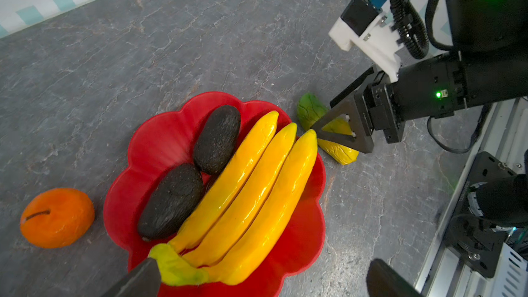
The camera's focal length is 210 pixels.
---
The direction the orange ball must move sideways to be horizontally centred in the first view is right.
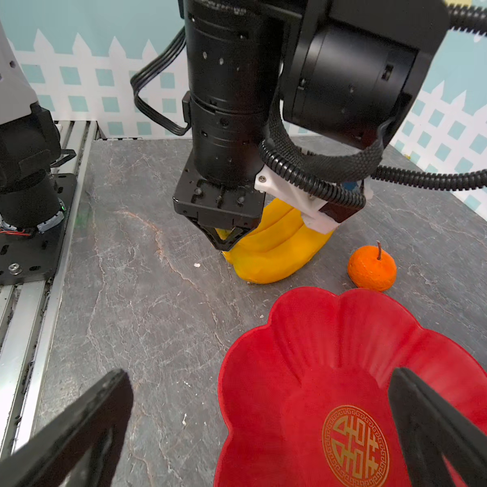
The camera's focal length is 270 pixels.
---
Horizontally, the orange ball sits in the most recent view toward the right.
